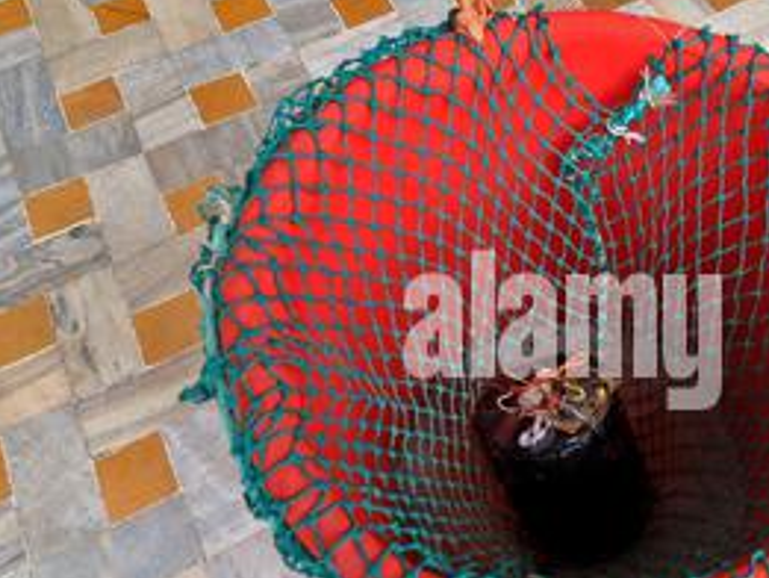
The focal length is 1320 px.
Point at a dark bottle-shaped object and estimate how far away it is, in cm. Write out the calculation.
Pixel: (570, 476)
Edges: (496, 381), (623, 549)
Size in pixels = √((623 − 496)² + (549 − 381)²) = 211 px
Real size ≈ 15.3 cm
Depth = focal length × real size / size in pixels = 1320 × 15.3 / 211 = 95.7 cm
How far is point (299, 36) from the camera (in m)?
1.43
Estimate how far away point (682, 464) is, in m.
1.05
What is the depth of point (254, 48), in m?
1.42
